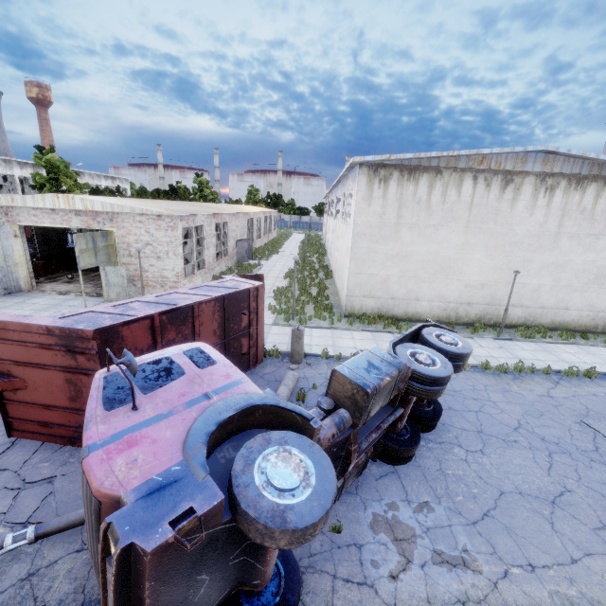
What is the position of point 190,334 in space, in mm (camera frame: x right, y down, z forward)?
(-3096, 875, 8359)

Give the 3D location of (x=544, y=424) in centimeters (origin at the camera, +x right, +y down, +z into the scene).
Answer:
(717, 361, 898)

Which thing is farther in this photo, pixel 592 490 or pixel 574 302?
pixel 574 302

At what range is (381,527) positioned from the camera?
5.77 metres

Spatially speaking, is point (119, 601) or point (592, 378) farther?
point (592, 378)

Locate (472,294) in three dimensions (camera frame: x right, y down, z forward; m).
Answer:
(9.09, -0.43, 16.30)

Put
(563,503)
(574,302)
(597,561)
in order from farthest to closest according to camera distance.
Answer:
(574,302)
(563,503)
(597,561)

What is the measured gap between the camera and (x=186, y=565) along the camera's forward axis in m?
3.17

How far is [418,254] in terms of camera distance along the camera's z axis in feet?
51.8

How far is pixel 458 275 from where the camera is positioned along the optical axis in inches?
631

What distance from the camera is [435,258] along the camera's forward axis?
51.9ft

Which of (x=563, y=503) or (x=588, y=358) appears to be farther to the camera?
(x=588, y=358)

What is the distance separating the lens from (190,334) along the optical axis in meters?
8.36

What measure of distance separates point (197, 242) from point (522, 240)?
2508 centimetres

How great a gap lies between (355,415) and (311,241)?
48.6 m

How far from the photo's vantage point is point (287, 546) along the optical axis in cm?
316

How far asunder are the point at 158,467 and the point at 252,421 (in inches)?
57.2

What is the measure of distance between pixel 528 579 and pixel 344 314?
12573mm

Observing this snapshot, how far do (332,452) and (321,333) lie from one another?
9595mm

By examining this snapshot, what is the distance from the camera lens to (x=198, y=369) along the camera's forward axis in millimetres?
4855

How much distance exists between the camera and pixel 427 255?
1577 cm

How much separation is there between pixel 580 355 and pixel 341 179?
697 inches

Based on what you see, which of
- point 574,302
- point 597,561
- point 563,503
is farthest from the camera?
point 574,302
